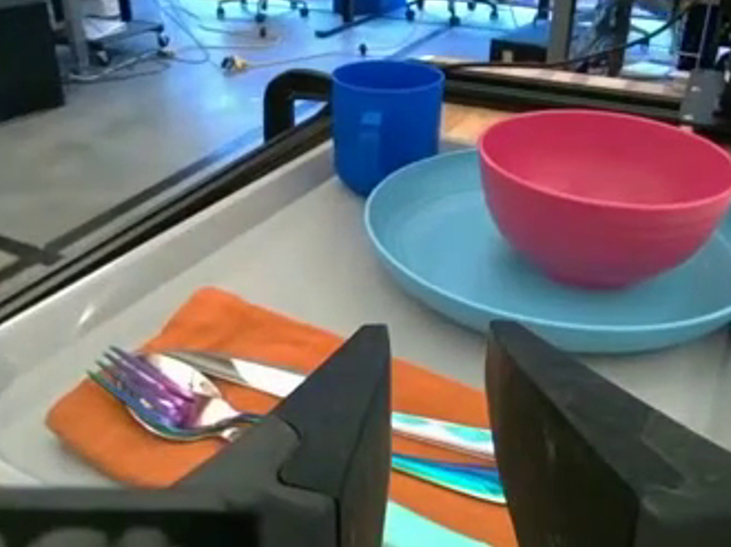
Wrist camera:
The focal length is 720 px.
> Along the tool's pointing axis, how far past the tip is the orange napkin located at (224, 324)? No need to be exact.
For the fingertips to be even with the orange napkin located at (224, 324), the arm must advance 25 cm.
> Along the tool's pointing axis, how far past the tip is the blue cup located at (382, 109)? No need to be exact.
For the fingertips to be even with the blue cup located at (382, 109), the arm must advance 42 cm.
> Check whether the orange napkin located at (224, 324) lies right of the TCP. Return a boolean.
false
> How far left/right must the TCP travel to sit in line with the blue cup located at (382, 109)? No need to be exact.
The lateral move that lines the hand up with the blue cup located at (382, 109) is 1 cm left.
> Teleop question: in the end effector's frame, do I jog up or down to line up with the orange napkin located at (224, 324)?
In the gripper's frame, the vertical direction toward the orange napkin located at (224, 324) is down.
